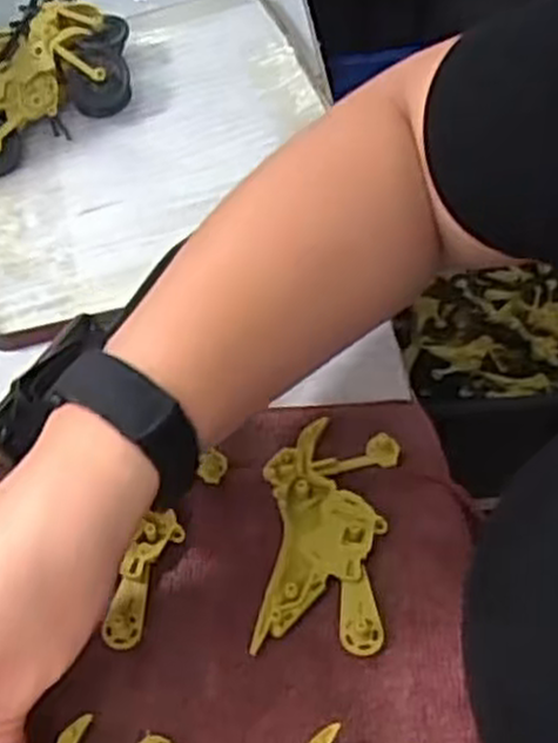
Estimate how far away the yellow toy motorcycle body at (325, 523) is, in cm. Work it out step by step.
Edge pixels: (378, 433), (360, 658)
True size: about 9.4 cm
Size in pixels = sqrt((378 - 360)^2 + (658 - 433)^2) = 226 px
Focal length: about 890 px
Distance = focal length * true size / size in pixels = 890 * 9.4 / 226 = 37.0 cm
